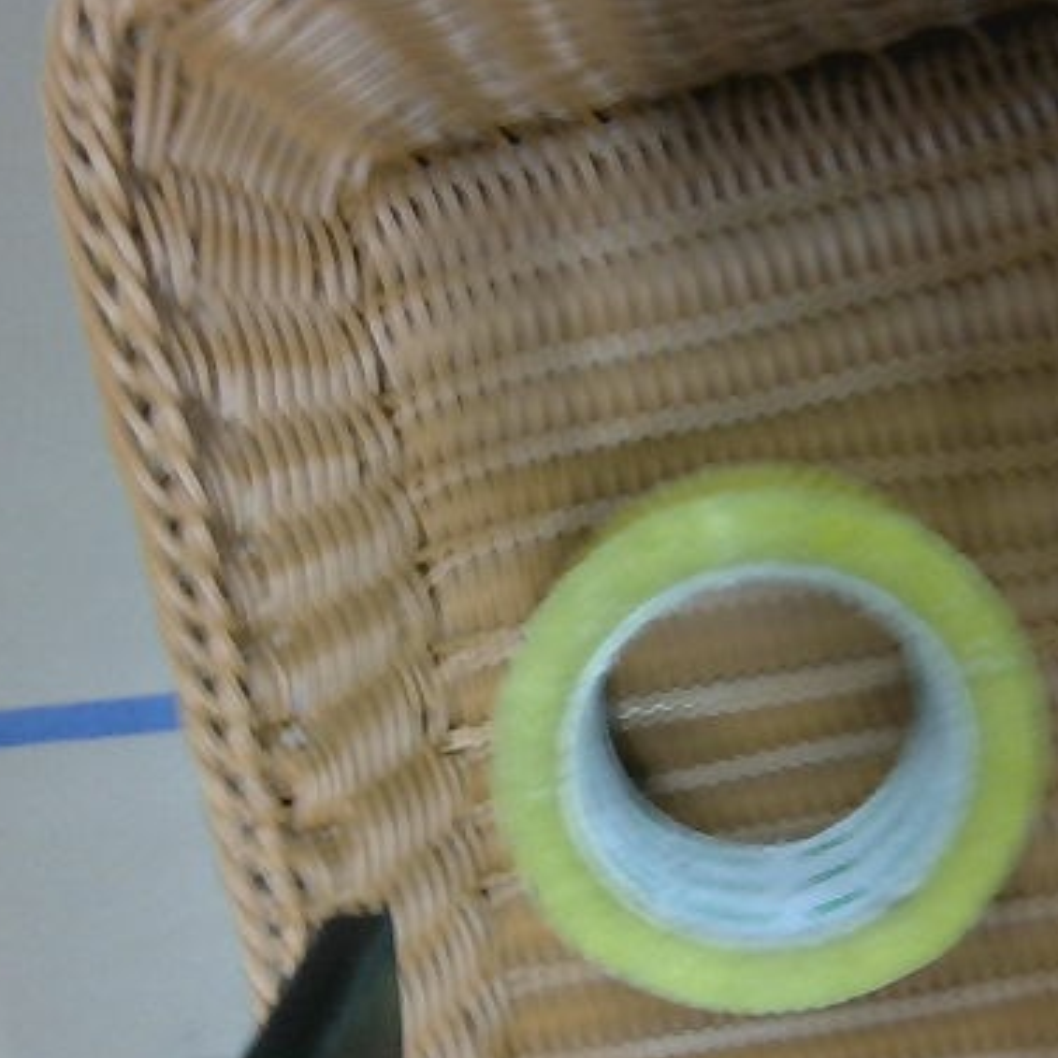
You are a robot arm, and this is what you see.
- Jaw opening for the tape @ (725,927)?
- 0.107m
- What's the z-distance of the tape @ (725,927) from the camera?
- 0.275m
